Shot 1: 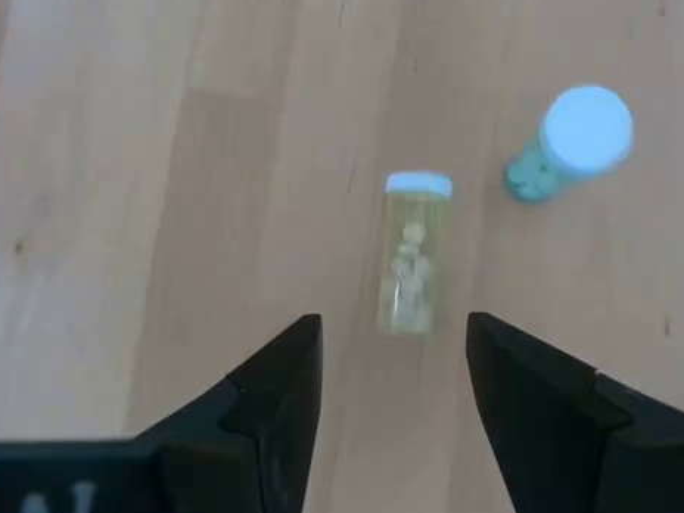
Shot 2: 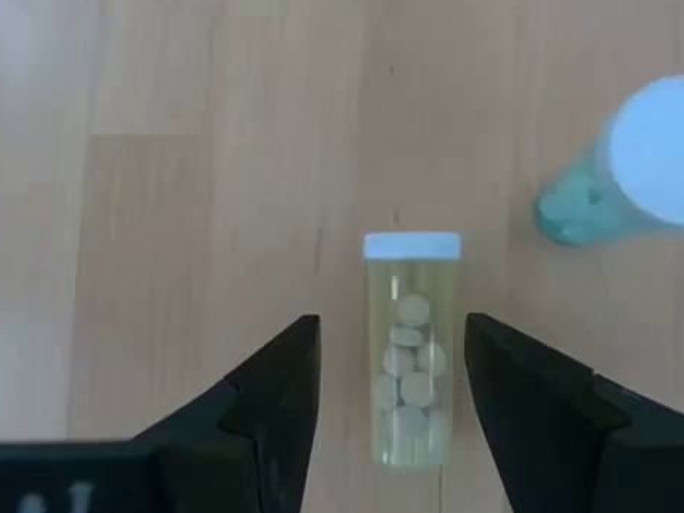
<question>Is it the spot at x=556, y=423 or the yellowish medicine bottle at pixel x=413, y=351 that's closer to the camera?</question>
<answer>the spot at x=556, y=423</answer>
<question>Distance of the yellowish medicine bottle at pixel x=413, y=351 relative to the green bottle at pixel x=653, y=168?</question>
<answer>around 8.2 cm</answer>
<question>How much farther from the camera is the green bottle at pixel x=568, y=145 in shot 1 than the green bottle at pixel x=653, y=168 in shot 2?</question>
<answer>6.3 cm</answer>
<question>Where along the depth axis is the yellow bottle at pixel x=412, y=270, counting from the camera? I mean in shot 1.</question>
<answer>around 20.3 cm</answer>
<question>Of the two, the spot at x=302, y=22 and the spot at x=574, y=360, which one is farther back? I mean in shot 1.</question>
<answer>the spot at x=302, y=22</answer>
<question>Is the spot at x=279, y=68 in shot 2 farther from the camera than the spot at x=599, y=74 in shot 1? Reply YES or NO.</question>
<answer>NO</answer>
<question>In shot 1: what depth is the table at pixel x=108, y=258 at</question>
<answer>around 21.9 cm</answer>
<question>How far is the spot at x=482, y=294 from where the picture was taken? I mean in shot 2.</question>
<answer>around 14.0 cm</answer>
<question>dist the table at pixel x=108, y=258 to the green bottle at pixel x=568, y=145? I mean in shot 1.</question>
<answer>around 19.4 cm</answer>
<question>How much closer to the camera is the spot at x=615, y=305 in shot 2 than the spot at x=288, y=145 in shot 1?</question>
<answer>8.1 cm</answer>
